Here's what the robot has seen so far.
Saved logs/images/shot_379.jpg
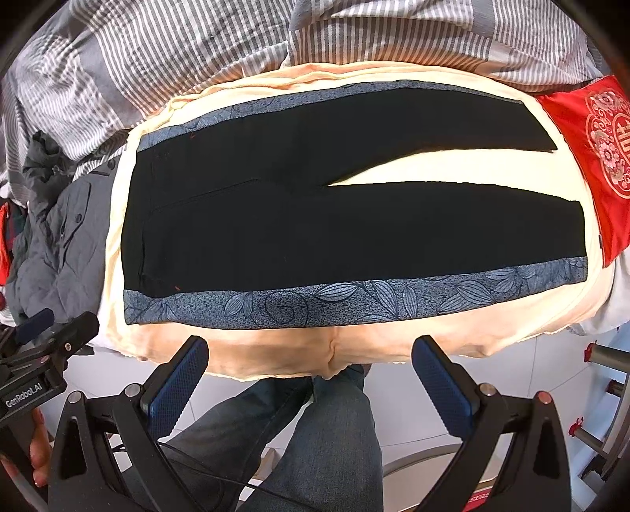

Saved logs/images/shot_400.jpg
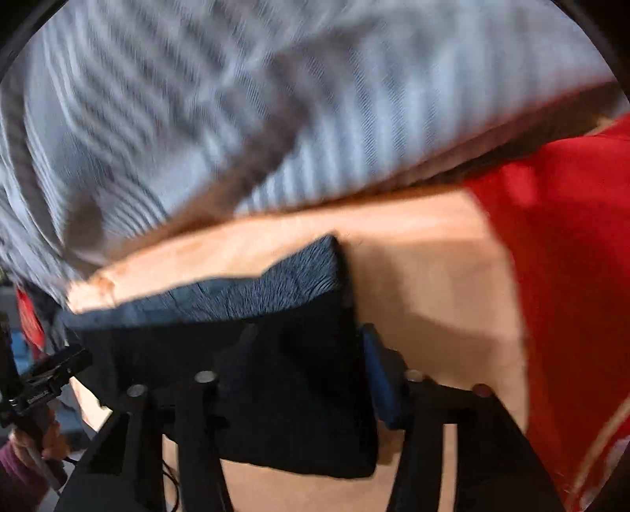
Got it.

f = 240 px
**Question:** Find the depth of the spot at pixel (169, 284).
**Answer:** 20.8 centimeters

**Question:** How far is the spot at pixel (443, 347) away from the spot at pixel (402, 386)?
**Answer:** 8.2 centimeters

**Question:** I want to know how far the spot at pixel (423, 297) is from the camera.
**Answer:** 14.0 centimeters

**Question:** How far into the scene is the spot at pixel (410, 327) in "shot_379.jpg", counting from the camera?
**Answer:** 27.5 centimeters

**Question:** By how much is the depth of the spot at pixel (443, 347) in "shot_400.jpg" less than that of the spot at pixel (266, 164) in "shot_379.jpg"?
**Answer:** 17.1 centimeters

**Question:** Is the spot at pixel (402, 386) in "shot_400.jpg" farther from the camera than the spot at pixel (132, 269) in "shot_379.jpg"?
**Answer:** no

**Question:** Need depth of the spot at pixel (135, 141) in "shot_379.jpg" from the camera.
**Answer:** 35.3 centimeters

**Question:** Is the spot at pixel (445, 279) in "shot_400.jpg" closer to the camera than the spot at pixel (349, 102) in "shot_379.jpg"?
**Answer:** yes

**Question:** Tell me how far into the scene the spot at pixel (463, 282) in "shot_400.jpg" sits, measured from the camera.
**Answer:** 13.4 centimeters

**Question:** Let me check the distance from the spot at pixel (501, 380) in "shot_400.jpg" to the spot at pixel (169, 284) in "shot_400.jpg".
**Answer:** 29.0 centimeters

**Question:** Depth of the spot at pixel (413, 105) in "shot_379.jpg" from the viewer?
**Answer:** 28.4 centimeters

